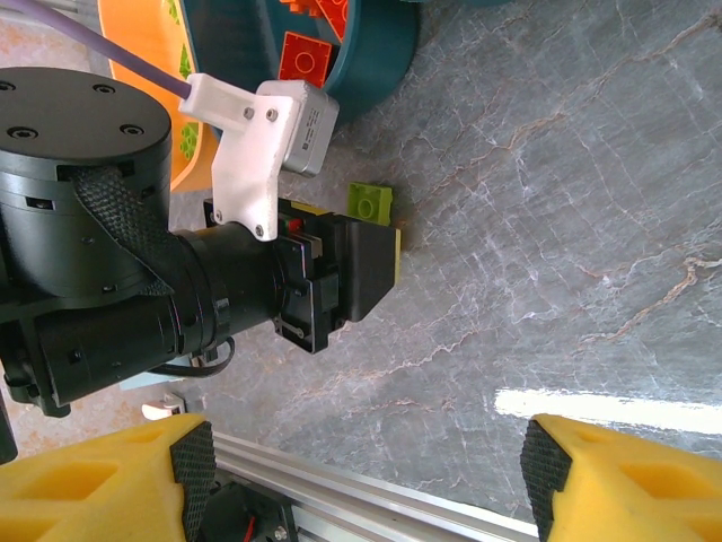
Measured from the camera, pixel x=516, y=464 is 10.2 inches away.
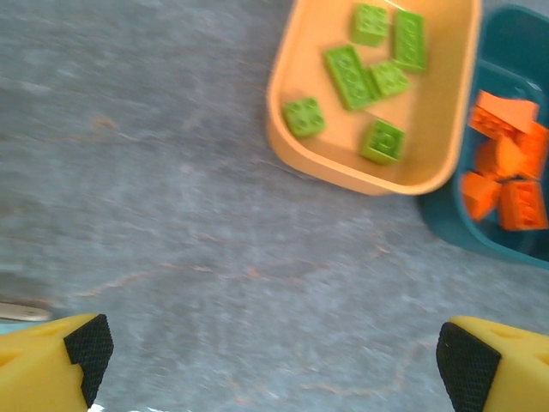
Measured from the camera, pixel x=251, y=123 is 12.3 inches away.
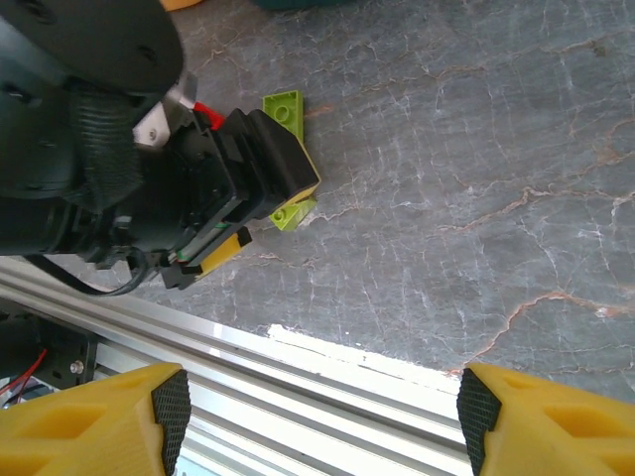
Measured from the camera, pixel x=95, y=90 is 3.9 inches away.
